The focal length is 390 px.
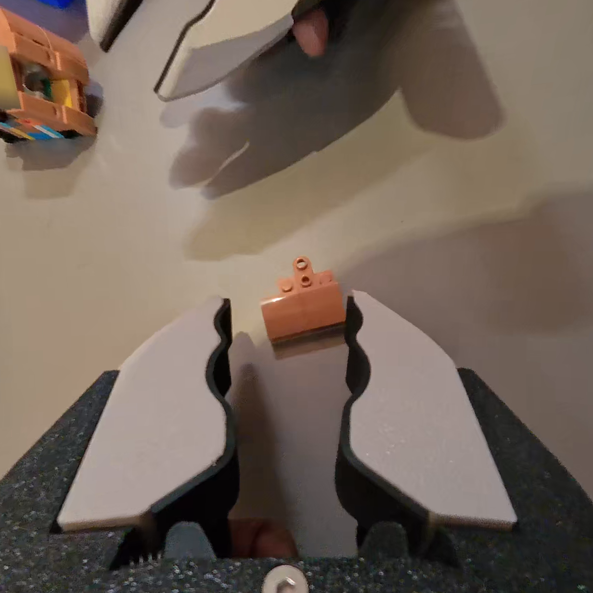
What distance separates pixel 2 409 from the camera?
159 mm

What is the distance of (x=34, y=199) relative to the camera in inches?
7.78

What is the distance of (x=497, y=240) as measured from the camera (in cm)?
17.3

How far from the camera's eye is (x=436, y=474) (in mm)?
67

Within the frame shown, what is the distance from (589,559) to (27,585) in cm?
8.0

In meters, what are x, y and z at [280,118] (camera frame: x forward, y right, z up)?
(0.206, -0.008, 0.090)

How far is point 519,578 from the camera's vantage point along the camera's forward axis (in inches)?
2.05

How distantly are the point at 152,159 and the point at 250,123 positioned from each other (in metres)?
0.053

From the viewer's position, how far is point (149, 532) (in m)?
0.060

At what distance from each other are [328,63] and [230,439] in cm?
20.9

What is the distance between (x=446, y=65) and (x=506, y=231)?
0.097 meters

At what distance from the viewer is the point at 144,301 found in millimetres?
174

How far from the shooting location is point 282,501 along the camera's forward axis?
0.140m

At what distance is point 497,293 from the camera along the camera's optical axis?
0.540 feet

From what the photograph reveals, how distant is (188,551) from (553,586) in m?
0.052

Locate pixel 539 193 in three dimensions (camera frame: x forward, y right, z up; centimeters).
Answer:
(18.0, 10.8, 4.5)

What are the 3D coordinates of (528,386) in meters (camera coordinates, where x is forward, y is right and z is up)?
(0.150, 0.090, -0.036)
